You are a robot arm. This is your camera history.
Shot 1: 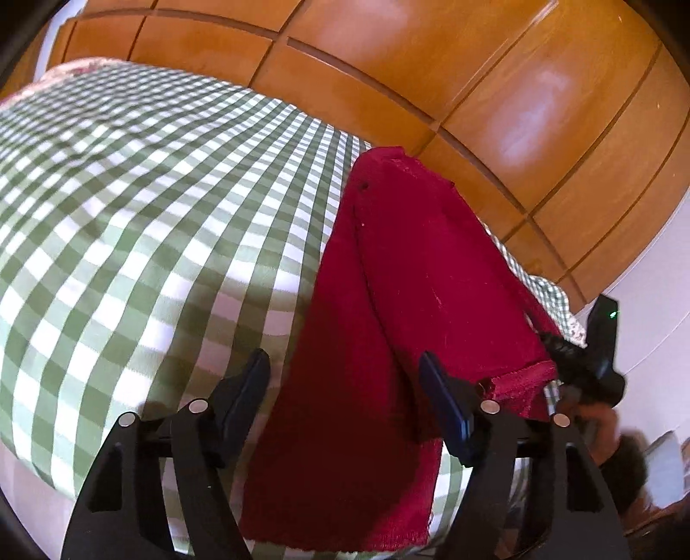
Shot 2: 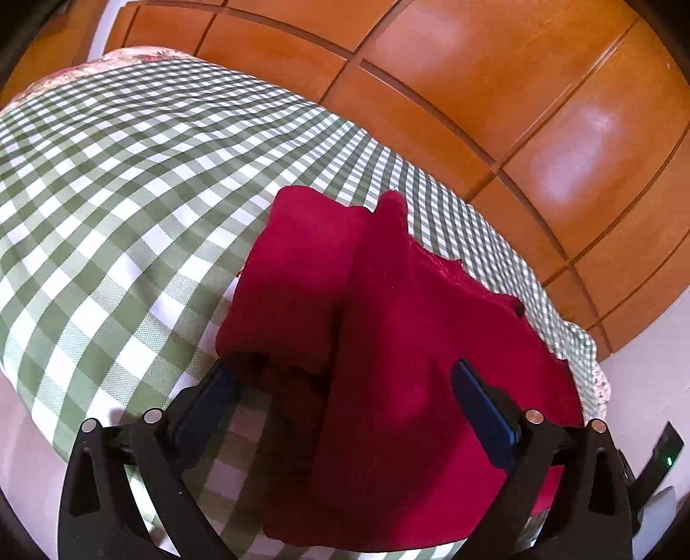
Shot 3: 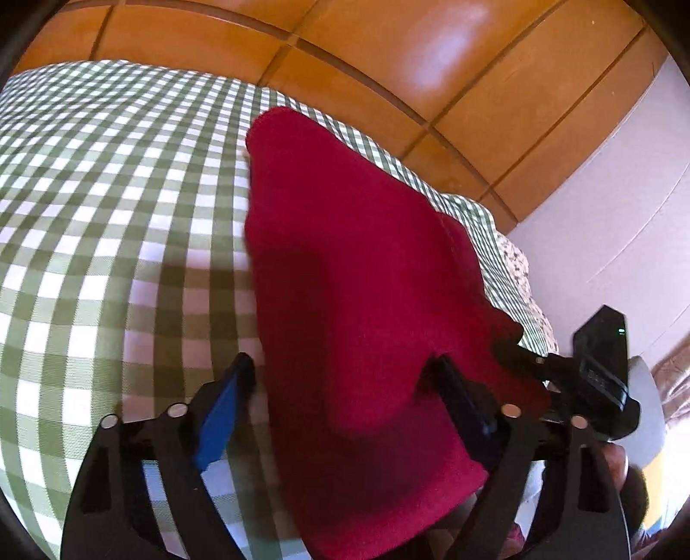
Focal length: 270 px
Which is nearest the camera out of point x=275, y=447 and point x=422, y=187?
point x=275, y=447
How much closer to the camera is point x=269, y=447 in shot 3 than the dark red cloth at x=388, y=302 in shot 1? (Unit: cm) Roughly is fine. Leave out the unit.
7
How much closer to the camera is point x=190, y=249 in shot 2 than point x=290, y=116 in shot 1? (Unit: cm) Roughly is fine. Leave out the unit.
25
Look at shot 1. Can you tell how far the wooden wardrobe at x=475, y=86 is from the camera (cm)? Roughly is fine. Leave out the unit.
40
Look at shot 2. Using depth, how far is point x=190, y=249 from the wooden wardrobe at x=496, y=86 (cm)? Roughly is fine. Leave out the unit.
61
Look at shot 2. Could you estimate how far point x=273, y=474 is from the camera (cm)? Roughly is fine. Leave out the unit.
9
